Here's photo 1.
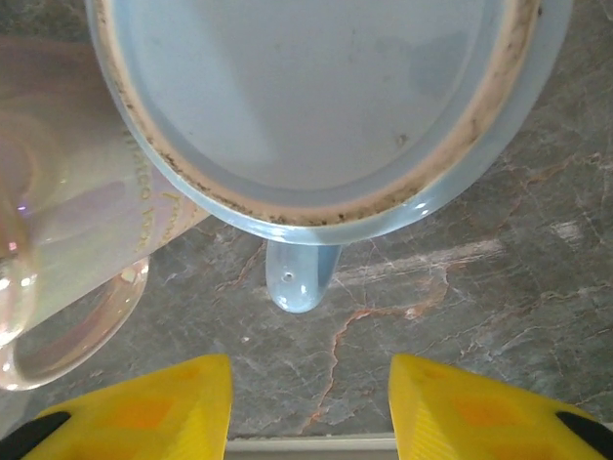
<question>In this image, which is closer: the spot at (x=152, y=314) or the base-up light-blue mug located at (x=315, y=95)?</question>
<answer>The base-up light-blue mug located at (x=315, y=95).</answer>
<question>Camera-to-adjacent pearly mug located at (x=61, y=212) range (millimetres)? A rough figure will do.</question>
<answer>It's 95 mm away.</answer>
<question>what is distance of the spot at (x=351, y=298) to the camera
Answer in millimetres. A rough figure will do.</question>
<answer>193 mm or so.</answer>
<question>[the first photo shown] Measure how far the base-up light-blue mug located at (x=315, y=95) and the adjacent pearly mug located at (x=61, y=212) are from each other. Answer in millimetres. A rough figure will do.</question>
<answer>Estimated: 69 mm.</answer>
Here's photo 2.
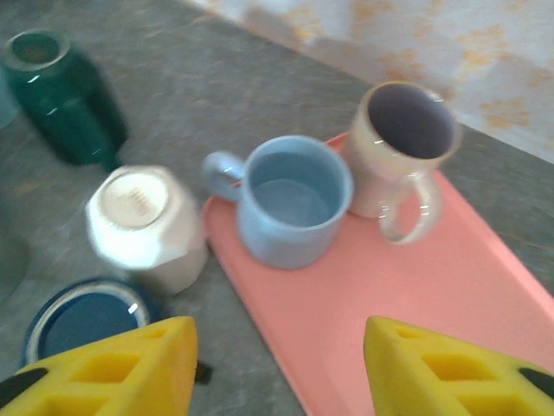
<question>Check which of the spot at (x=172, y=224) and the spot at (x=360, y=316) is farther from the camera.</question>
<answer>The spot at (x=360, y=316) sits farther back.</answer>
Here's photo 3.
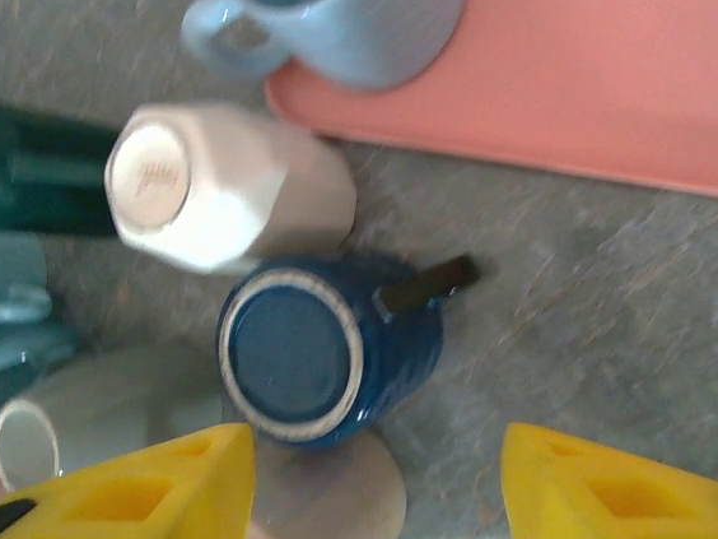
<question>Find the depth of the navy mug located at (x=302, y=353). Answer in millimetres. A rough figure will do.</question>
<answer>Estimated at 211 mm.</answer>
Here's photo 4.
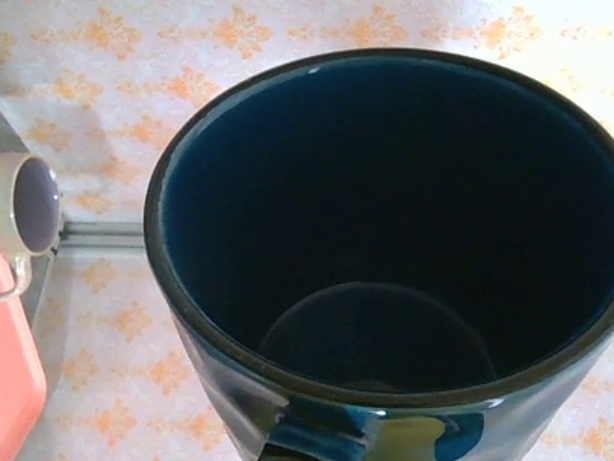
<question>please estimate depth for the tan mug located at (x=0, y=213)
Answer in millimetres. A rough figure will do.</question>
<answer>The camera is 469 mm from the tan mug located at (x=0, y=213).</answer>
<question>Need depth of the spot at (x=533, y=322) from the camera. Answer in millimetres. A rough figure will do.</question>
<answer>That's 138 mm.</answer>
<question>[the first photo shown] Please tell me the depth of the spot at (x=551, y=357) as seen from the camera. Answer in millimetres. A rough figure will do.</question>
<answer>Roughly 173 mm.</answer>
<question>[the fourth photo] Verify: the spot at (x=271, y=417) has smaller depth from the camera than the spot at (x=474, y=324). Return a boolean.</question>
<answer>True</answer>
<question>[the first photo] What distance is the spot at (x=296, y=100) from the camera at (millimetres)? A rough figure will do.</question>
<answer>It's roughly 83 mm from the lens.</answer>
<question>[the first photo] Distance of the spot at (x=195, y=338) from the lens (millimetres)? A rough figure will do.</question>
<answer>The camera is 235 mm from the spot at (x=195, y=338).</answer>
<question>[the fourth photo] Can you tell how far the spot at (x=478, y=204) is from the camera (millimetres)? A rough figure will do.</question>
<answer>Maybe 148 mm.</answer>
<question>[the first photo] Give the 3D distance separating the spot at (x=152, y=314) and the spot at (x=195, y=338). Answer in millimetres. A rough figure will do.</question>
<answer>It comes to 31 mm.</answer>
